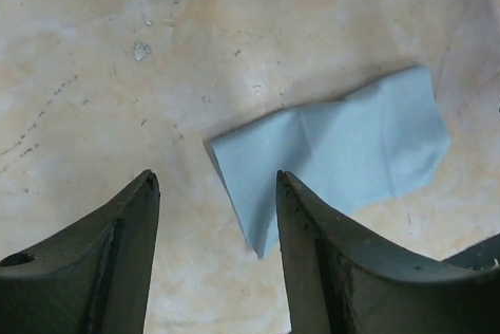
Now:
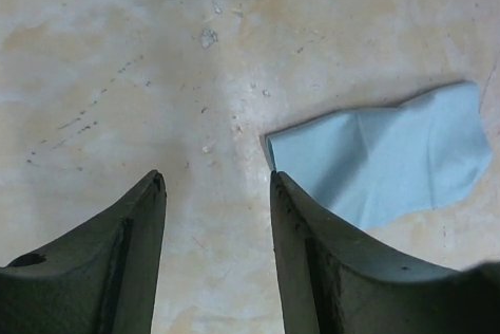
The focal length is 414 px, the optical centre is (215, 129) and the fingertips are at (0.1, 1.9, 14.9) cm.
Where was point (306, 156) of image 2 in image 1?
[251, 158]
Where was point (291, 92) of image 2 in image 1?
[232, 95]
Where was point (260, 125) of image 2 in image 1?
[202, 131]
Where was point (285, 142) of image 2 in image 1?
[227, 146]
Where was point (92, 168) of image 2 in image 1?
[38, 189]
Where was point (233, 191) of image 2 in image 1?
[181, 199]
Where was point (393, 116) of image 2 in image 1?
[337, 110]
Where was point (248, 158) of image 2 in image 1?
[193, 164]
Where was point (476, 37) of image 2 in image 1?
[425, 19]
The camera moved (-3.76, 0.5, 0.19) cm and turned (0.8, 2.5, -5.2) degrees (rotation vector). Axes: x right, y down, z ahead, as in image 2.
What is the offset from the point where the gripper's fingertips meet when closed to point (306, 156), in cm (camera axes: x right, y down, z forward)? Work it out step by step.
In image 1: (251, 158)
Lens distortion: small
With the camera's turn undone = (251, 158) rotated by (-0.8, -2.5, 5.2) degrees = (230, 166)
Shift in x = 230 − 306 = -76 px
Pixels from centre = 230 − 215 = 15 px
Depth = (focal length × move right − pixels from centre × move ahead) ÷ shift = (414 × (-3.76) − 15 × 0.19) ÷ (-76) = (-1556.64 − 2.85) ÷ (-76) = -1559.49 ÷ (-76) = 20.5 cm
Right of the camera = (x − centre x) × depth ÷ focal length = (306 − 215) × 20.5 ÷ 414 = 4.5 cm
Down from the camera = (y − centre y) × depth ÷ focal length = (156 − 129) × 20.5 ÷ 414 = 1.3 cm
From the fingertips = (right, down, depth) − fingertips = (4.5, 1.3, 20.5) − (0.1, 1.9, 14.9) = (4.4, -0.6, 5.6) cm
Would the fingertips close on that exact spot? no
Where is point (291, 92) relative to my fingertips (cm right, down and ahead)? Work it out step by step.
In image 1: (232, 95)
Lens distortion: small
With the camera's turn undone = (232, 95) rotated by (-0.8, -2.5, 5.2) degrees = (217, 102)
Shift in x = 217 − 291 = -74 px
Pixels from centre = 217 − 215 = 2 px
Depth = (focal length × move right − pixels from centre × move ahead) ÷ shift = (414 × (-3.76) − 2 × 0.19) ÷ (-74) = (-1556.64 − 0.38) ÷ (-74) = -1557.02 ÷ (-74) = 21.0 cm
Right of the camera = (x − centre x) × depth ÷ focal length = (291 − 215) × 21.0 ÷ 414 = 3.9 cm
Down from the camera = (y − centre y) × depth ÷ focal length = (92 − 129) × 21.0 ÷ 414 = -1.9 cm
From the fingertips = (right, down, depth) − fingertips = (3.9, -1.9, 21.0) − (0.1, 1.9, 14.9) = (3.8, -3.8, 6.1) cm
Would the fingertips close on that exact spot? no
